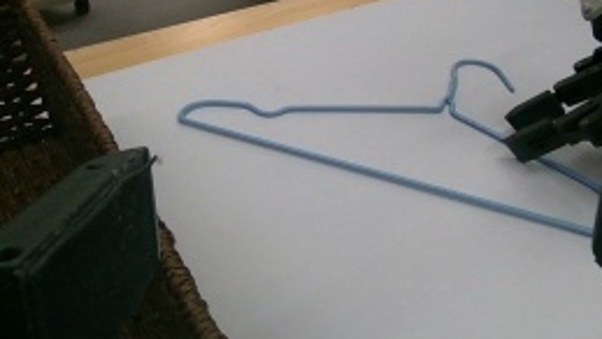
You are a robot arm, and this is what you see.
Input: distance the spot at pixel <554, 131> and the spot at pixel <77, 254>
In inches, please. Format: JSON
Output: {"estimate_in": 13.6}
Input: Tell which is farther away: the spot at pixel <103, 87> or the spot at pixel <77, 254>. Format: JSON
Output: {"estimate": "spot at pixel <103, 87>"}
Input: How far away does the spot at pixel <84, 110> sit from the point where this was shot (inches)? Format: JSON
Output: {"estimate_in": 8.3}
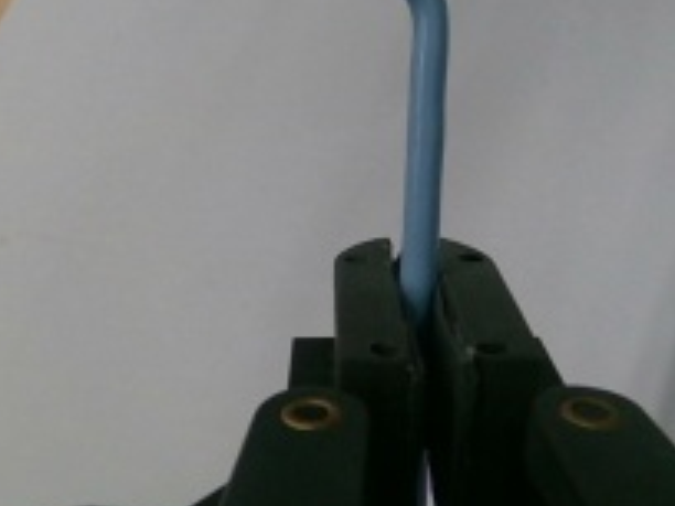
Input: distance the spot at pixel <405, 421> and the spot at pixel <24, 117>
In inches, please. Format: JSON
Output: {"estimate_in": 12.3}
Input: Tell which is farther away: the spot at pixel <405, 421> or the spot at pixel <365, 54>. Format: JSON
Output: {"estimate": "spot at pixel <365, 54>"}
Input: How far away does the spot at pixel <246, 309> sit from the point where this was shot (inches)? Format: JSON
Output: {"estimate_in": 9.3}
